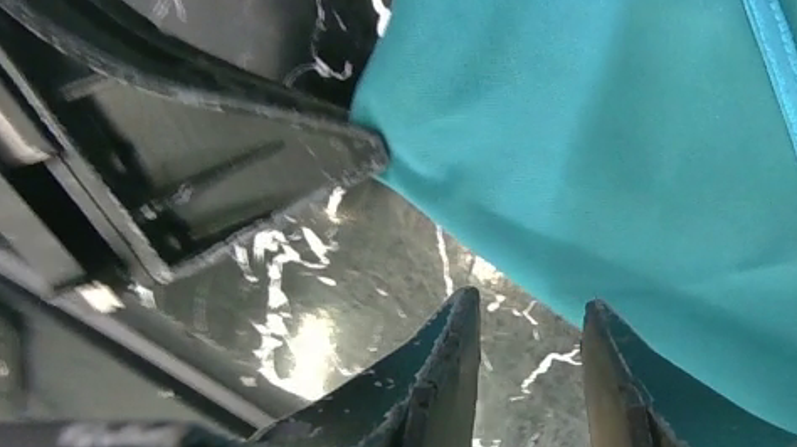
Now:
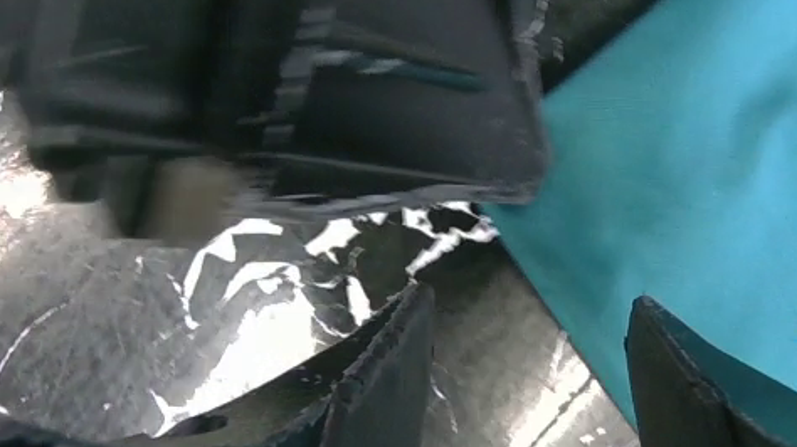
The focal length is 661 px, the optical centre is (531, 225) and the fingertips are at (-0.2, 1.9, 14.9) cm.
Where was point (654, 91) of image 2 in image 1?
[427, 28]
